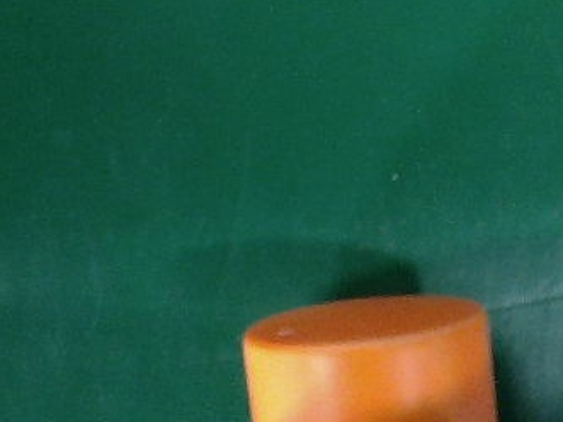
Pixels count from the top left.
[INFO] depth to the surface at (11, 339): 168mm.
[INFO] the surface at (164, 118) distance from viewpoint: 165mm.
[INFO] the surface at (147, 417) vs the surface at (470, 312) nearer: The surface at (470, 312).
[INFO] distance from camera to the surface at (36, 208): 166mm.
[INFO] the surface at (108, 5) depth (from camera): 164mm.
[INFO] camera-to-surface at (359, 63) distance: 163mm.
